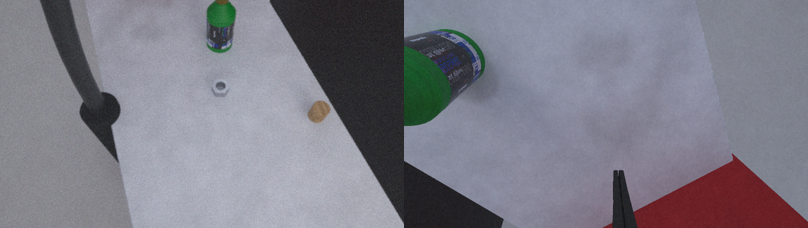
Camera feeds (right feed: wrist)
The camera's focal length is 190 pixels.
Say whether I should move up or down, in my camera's view, to point at the bottle. up
Along the tool's pointing axis, how far past the tip is the bottle? 7.5 centimetres
How far do the fingertips need to slide left or right to match up with the bottle? left 15.2 centimetres
